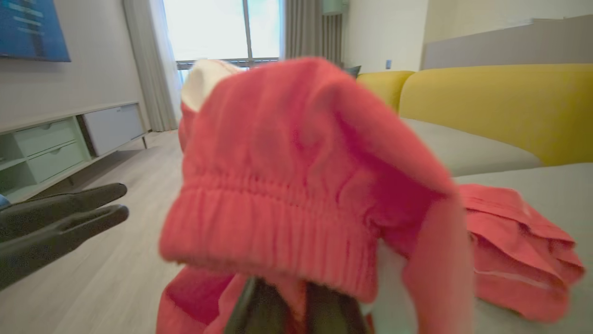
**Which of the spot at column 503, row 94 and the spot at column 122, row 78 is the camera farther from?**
spot at column 122, row 78

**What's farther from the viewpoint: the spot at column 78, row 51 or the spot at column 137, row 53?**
spot at column 137, row 53

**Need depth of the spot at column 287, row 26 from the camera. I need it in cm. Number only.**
361

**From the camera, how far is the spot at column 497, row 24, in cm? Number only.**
168

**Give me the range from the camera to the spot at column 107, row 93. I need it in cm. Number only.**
260

